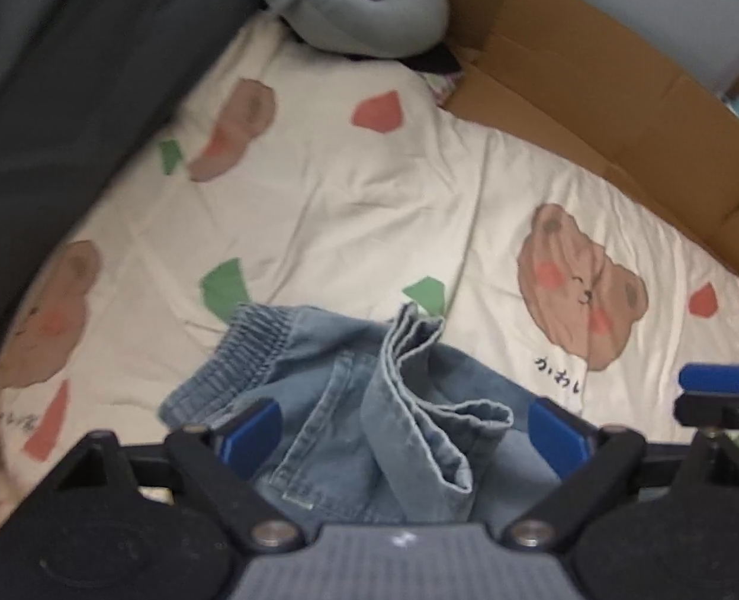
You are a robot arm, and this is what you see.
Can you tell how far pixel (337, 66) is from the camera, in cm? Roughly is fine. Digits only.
51

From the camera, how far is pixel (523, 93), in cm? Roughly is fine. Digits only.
66

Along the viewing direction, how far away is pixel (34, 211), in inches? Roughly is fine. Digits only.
15

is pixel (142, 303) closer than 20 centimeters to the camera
No.

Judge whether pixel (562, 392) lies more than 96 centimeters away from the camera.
No.

